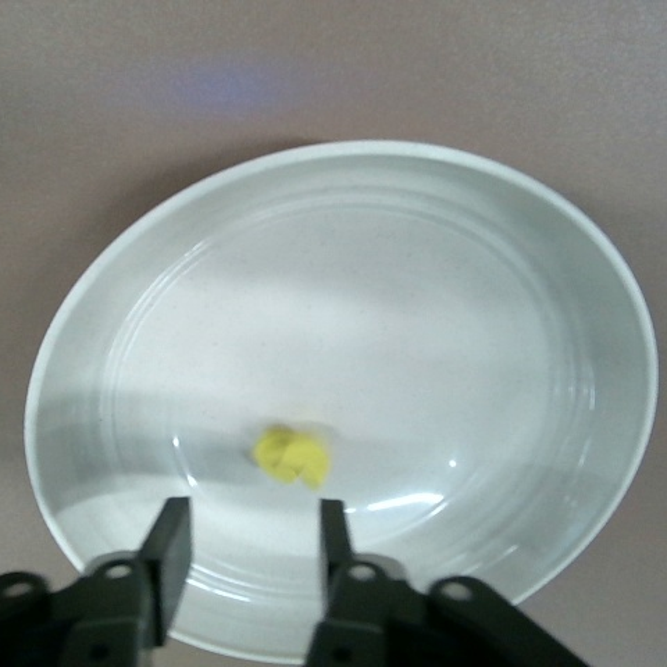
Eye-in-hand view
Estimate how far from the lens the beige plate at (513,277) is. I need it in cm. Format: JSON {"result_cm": 16.5}
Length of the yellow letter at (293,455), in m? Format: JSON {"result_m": 0.028}
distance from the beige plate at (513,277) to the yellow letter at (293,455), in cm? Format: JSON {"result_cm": 9.2}
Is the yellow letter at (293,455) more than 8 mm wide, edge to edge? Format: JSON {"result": true}
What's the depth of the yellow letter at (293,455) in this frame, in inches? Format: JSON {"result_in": 7.3}
